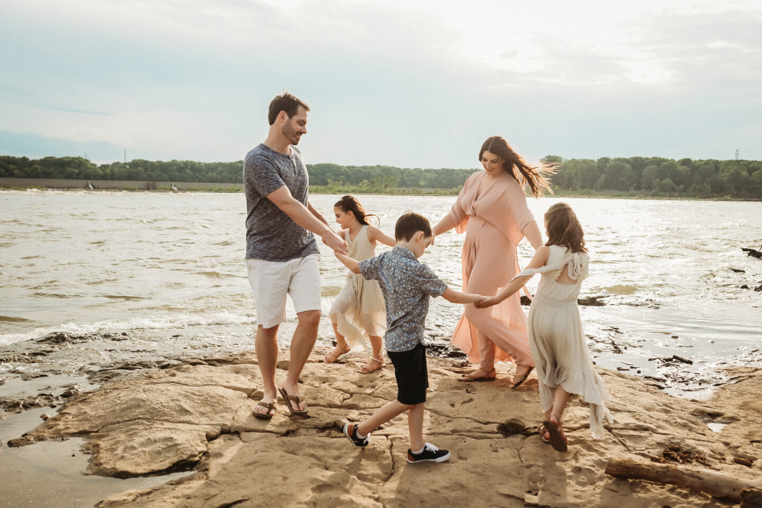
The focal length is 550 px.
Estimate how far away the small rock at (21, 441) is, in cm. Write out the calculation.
Endpoints: (7, 444), (34, 438)
Real size ~ 18.6 cm
Apparent size = sqrt((34 - 7)**2 + (444 - 438)**2) = 28 px
Distance = focal length * real size / apparent size = 550 * 18.6 / 28 = 365.4 cm
